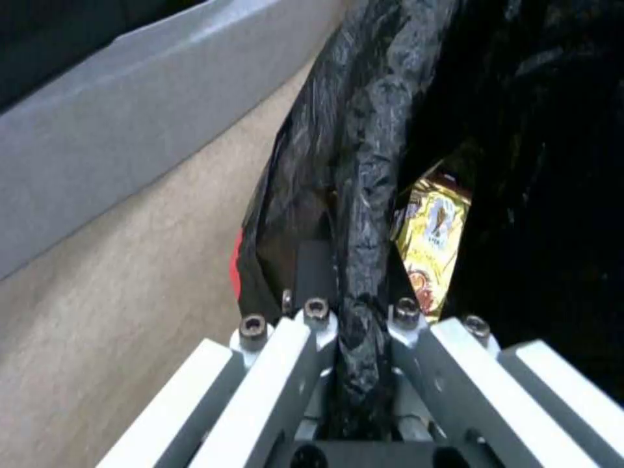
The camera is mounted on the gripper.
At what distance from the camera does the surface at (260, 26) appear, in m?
0.55 m
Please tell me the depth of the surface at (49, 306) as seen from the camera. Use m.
0.43 m
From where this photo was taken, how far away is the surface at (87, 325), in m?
0.43 m
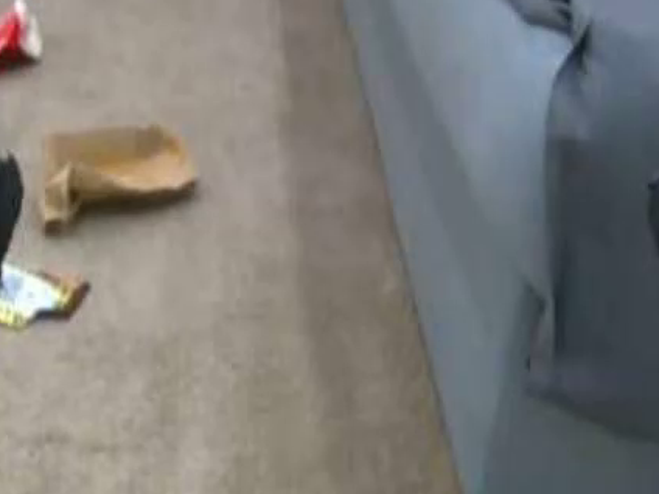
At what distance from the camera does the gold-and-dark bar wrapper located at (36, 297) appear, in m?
0.72 m
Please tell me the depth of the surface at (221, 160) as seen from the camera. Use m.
0.97 m
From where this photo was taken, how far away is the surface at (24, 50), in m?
1.08 m
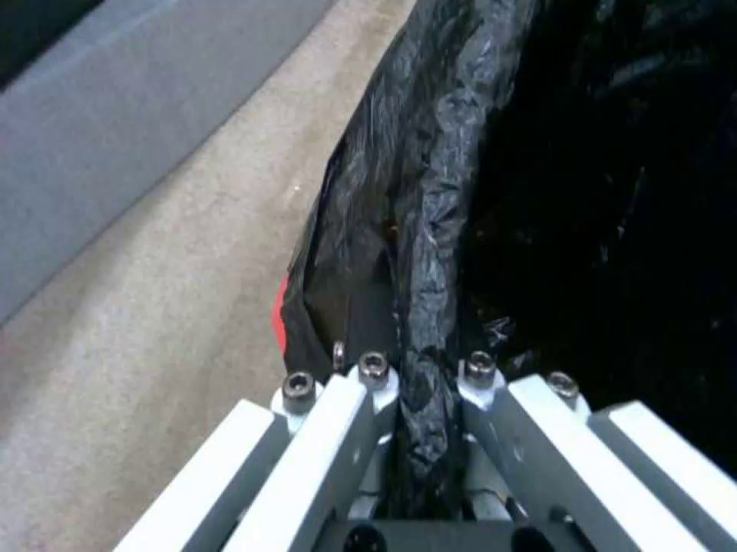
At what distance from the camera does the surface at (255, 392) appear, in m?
0.44 m
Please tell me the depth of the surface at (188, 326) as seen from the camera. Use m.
0.46 m
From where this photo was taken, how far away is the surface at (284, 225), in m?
0.54 m
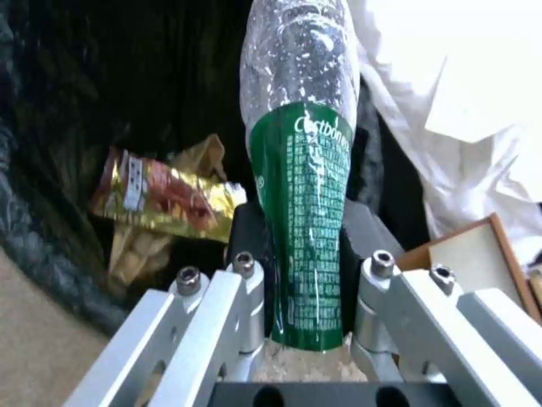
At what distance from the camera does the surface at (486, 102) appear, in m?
0.52 m
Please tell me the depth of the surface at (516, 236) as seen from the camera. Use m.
0.80 m
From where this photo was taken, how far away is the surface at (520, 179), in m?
0.70 m
